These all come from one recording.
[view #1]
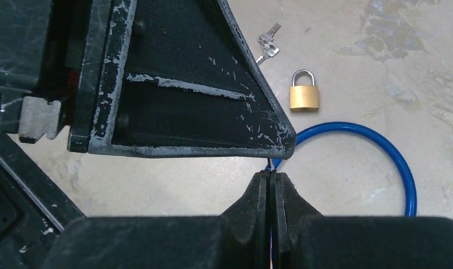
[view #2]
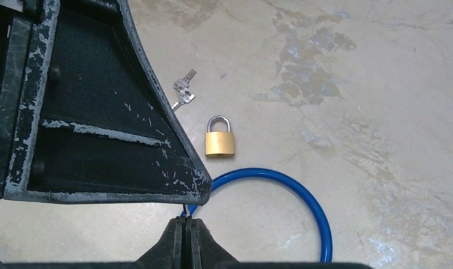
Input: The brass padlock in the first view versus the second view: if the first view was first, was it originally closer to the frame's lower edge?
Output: no
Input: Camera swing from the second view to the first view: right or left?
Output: left
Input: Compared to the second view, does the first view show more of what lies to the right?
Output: no
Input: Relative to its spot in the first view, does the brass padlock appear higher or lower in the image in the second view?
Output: lower
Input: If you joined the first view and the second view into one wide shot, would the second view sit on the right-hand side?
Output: yes
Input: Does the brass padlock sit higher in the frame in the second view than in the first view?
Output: no
